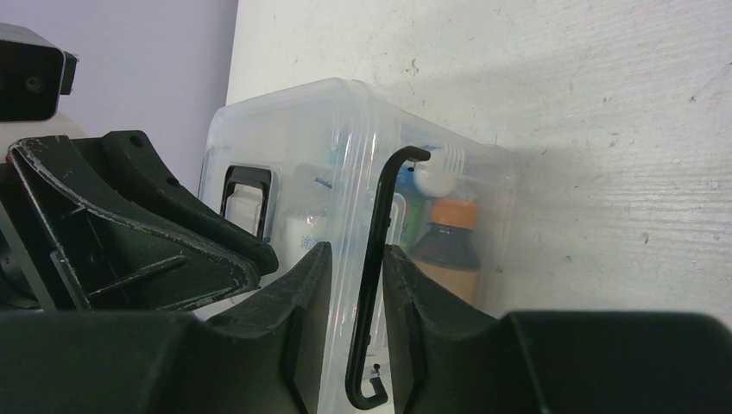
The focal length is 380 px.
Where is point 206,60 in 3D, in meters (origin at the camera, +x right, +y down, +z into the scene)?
(-0.318, -0.296, 0.756)

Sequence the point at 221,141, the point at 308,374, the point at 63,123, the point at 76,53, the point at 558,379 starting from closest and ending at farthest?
the point at 558,379, the point at 308,374, the point at 63,123, the point at 221,141, the point at 76,53

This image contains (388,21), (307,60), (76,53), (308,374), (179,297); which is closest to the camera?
(308,374)

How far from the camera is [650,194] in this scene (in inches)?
7.14

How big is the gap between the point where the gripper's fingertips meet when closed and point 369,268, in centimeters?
0.9

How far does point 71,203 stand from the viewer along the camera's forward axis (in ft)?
0.562

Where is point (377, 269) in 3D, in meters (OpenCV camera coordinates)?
(0.006, 0.025, 0.149)

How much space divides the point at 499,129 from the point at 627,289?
12.2cm

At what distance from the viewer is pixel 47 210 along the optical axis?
16.6 cm

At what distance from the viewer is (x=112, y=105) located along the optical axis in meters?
0.663

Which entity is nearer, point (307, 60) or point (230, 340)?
point (230, 340)

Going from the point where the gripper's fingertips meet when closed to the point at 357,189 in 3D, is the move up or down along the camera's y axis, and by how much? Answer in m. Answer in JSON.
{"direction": "up", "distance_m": 0.026}

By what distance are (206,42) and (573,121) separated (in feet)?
2.468

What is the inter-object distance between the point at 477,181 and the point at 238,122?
174 mm

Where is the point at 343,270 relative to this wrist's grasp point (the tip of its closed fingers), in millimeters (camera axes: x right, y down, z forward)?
(-6, 10, 13)

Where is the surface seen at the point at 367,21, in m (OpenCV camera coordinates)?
(0.004, -0.193, 0.388)

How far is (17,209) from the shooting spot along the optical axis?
16.6 cm

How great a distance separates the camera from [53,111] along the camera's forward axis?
0.663 ft

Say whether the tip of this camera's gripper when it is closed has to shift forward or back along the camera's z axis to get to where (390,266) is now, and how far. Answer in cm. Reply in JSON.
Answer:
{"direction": "back", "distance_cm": 3.2}

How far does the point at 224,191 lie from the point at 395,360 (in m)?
0.206

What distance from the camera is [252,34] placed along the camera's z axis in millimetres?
660

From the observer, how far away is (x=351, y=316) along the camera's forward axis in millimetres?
163

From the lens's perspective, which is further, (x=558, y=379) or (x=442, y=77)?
(x=442, y=77)

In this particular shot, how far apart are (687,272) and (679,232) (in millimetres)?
18

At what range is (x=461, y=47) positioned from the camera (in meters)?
0.285

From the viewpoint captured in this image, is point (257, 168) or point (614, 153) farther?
point (257, 168)

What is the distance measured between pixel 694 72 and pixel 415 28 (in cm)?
21.2
